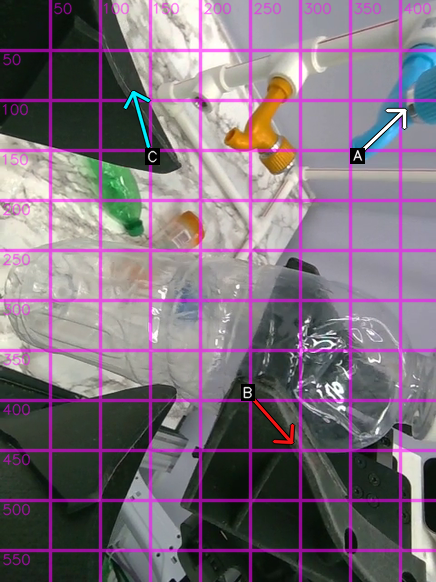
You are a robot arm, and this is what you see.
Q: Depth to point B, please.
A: 11.5 cm
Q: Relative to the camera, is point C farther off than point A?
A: no
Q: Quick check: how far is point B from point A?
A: 26.5 cm
